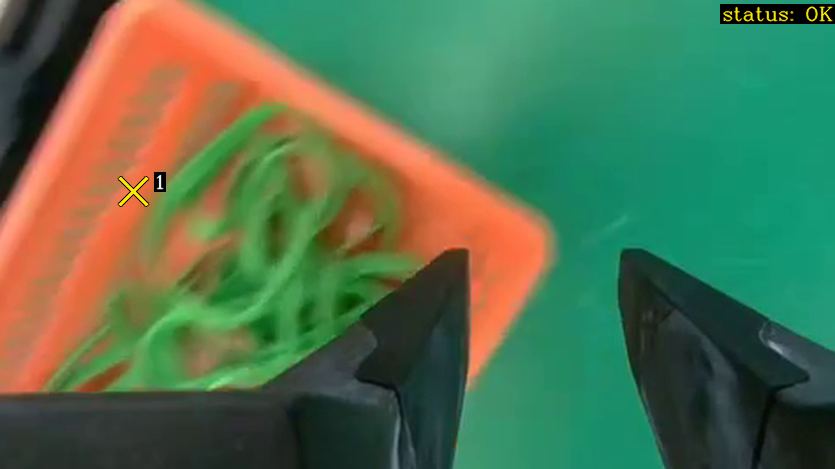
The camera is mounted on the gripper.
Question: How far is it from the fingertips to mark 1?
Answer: 4.9 inches.

